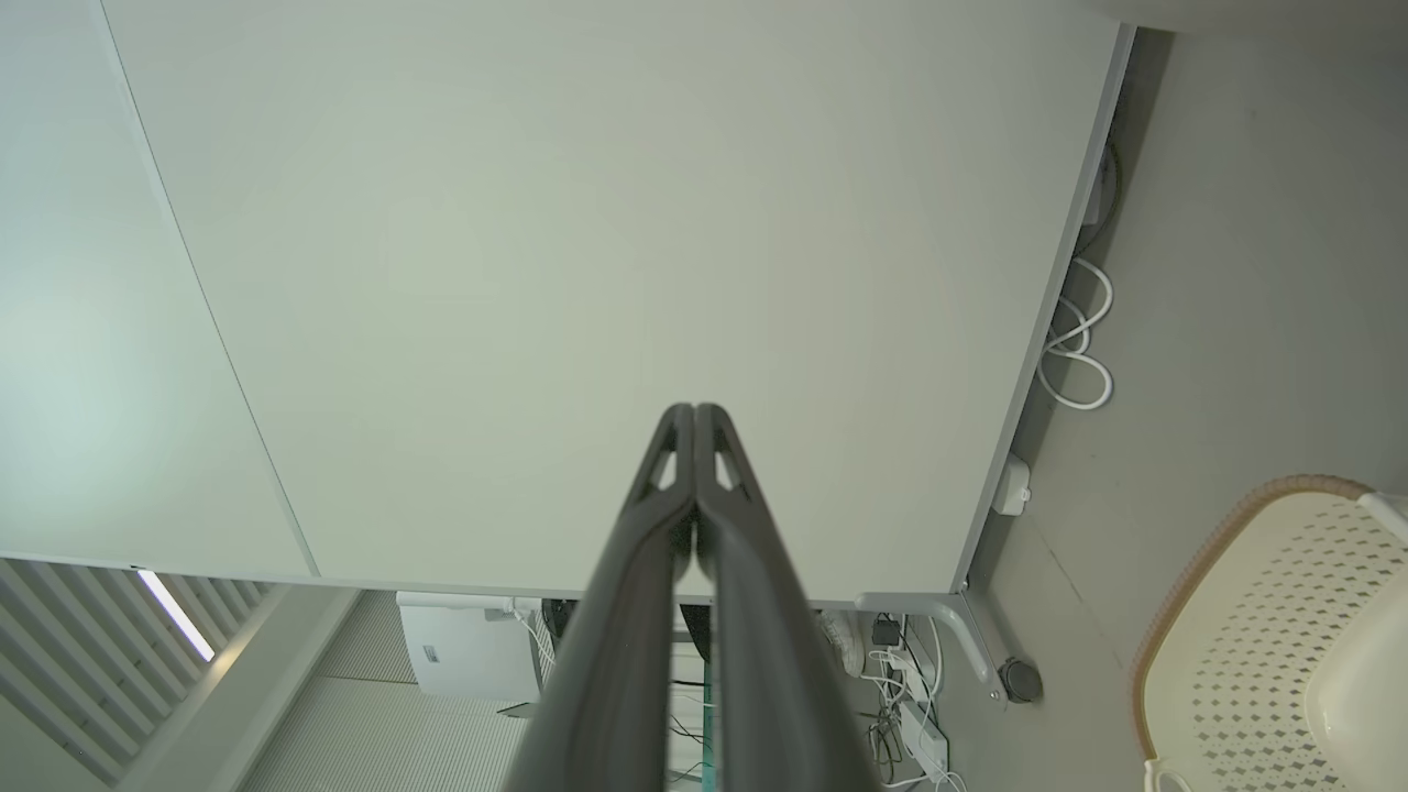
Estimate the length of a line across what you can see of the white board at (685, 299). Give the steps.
Real size ≈ 114.9 cm
Endpoints: (210, 299), (1045, 299)
Size in the image = 1045 - 210 = 835 px
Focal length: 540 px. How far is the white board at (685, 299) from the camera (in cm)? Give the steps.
Depth = focal length · real size / size in the image = 540 · 114.9 / 835 = 74.3 cm
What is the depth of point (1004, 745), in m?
0.922
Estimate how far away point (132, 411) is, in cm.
83.7
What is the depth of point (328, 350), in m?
0.773
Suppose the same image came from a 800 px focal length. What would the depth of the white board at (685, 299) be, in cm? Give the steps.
Depth = focal length · real size / size in the image = 800 · 114.9 / 835 = 110.1 cm
